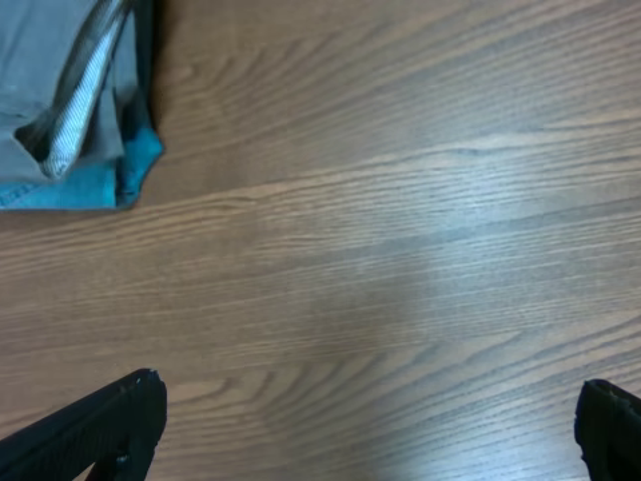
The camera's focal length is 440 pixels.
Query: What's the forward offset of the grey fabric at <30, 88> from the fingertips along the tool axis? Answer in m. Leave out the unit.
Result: 0.224
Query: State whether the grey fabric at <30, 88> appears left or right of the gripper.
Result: left
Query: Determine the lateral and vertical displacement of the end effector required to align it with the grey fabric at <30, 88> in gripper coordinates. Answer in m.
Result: left 0.224 / up 0.038
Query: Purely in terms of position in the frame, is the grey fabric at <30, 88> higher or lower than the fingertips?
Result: higher
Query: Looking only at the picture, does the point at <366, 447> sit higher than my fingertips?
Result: no
